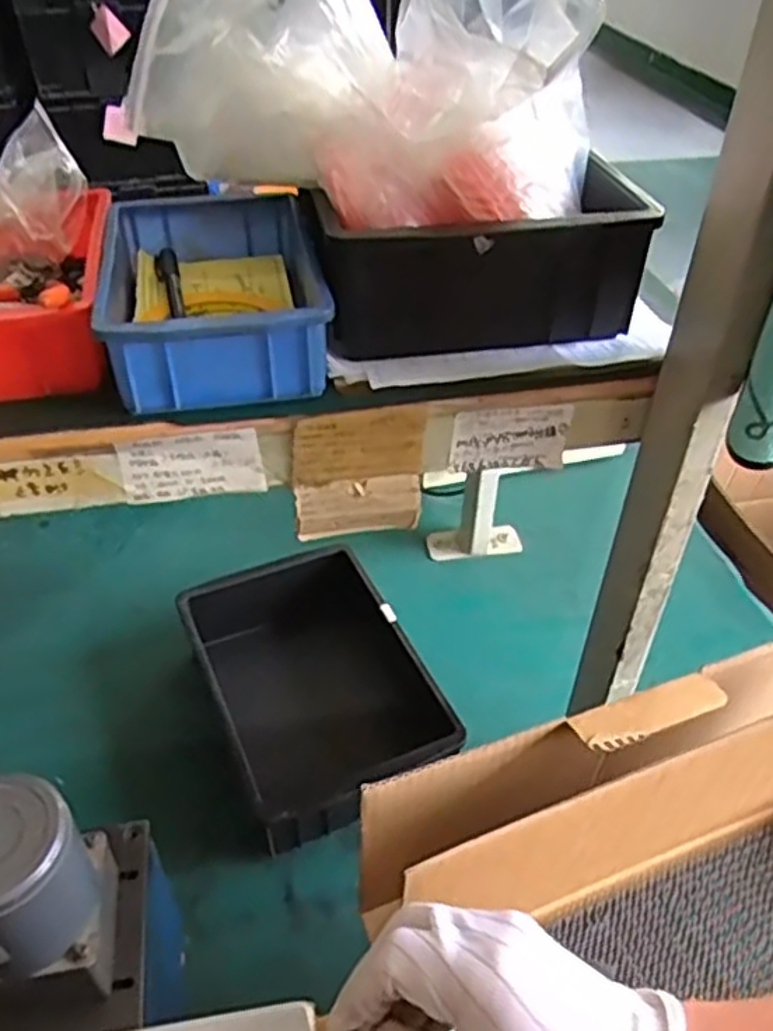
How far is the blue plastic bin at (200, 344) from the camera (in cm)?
52.7
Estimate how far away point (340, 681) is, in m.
0.787
